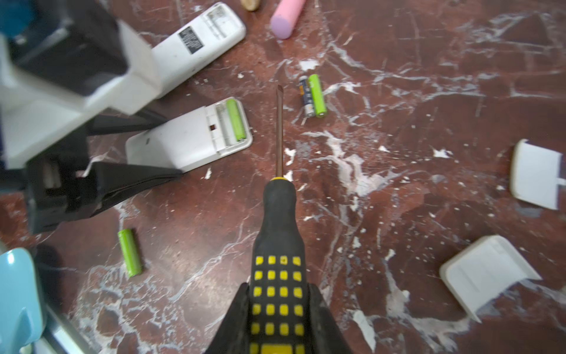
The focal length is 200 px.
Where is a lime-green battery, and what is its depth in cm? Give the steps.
Location: (321, 111)
Opposite edges: (312, 74), (322, 116)
Size in pixels = √((322 - 312)² + (116 - 74)²) = 43 px
Physical size ≈ 4.4 cm
Depth = focal length · physical size / size in pixels = 200 · 4.4 / 43 = 20.5 cm
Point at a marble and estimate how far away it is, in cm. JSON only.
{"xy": [443, 76], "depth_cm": 20.2}
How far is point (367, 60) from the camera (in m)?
0.217
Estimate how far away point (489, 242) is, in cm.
15.4
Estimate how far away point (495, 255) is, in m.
0.152
